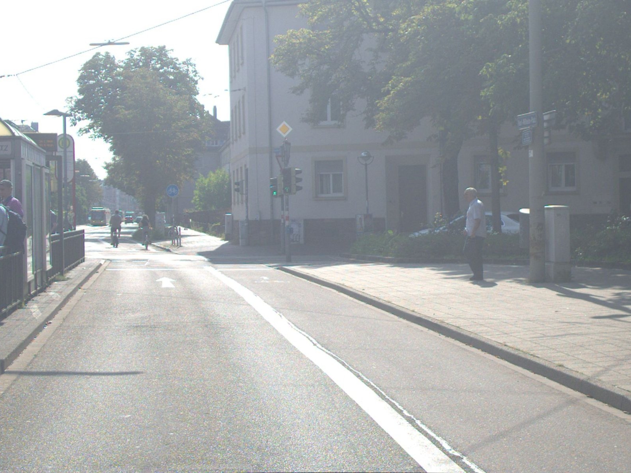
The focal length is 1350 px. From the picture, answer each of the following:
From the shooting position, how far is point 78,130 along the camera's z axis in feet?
114

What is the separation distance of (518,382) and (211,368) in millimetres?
2971

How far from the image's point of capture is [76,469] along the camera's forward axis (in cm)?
814

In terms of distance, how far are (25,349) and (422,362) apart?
409cm

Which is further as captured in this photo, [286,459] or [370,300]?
[370,300]

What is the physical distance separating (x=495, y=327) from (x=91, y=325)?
5328 mm

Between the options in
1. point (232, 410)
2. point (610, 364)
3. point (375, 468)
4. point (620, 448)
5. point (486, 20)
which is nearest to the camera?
point (375, 468)

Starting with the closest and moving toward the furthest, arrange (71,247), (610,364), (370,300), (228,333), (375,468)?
(375,468), (610,364), (228,333), (370,300), (71,247)

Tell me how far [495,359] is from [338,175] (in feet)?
141

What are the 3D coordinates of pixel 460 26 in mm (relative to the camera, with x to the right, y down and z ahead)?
(3874, -5580, 36116)

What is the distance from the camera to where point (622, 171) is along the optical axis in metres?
51.4

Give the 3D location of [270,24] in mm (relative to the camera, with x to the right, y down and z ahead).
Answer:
(-1905, -8886, 56923)

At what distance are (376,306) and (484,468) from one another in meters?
13.3

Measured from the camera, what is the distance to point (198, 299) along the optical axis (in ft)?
75.3

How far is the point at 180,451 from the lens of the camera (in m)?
8.72

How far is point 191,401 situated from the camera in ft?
35.9

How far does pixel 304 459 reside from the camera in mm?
8483

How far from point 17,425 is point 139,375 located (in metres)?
2.97

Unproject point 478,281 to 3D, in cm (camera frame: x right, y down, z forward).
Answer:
(302, 82, 2498)

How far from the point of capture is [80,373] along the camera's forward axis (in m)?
12.7

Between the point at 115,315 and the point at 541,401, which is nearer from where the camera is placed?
the point at 541,401

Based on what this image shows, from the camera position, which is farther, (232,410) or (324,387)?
(324,387)

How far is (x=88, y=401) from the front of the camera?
10991 millimetres
